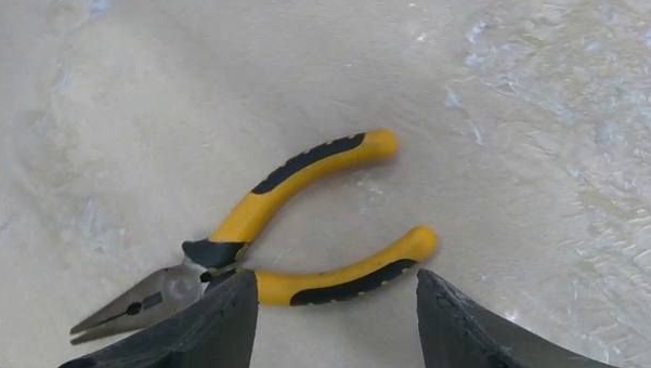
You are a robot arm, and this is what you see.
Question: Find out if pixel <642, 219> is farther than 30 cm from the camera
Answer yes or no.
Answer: no

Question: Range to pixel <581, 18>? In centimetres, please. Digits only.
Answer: 18.1

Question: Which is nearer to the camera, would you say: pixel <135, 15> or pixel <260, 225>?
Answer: pixel <260, 225>

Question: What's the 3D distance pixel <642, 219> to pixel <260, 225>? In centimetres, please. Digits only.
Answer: 14.5

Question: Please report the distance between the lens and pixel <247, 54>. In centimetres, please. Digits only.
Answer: 21.2

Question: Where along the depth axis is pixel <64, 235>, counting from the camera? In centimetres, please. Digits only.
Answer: 22.3

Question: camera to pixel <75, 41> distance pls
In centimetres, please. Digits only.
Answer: 23.4

